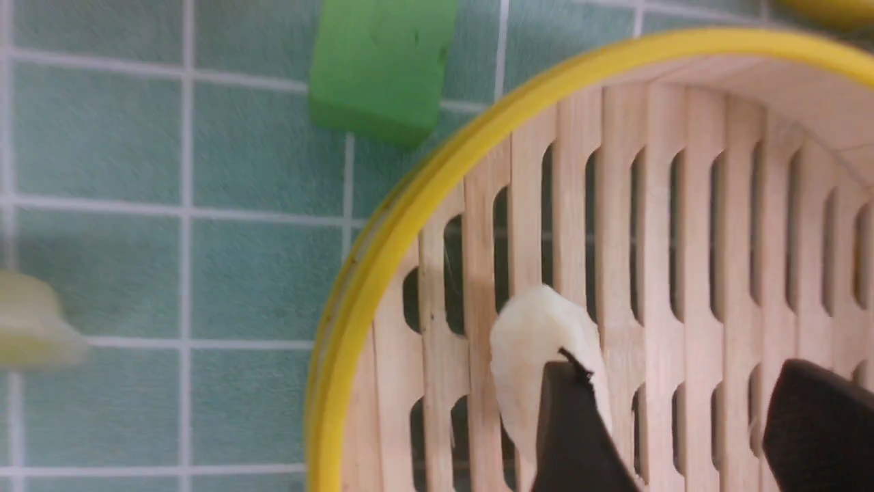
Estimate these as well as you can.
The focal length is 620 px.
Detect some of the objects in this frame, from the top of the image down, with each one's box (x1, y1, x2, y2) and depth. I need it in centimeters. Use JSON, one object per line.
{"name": "green block", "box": [309, 0, 457, 147], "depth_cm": 16.1}
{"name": "bamboo steamer basket", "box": [305, 29, 874, 492], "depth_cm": 19.5}
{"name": "yellow object", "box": [305, 29, 874, 492], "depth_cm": 14.0}
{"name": "yellow object", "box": [0, 271, 87, 369], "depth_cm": 18.1}
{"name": "pale yellow object", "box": [490, 285, 612, 467], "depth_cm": 17.0}

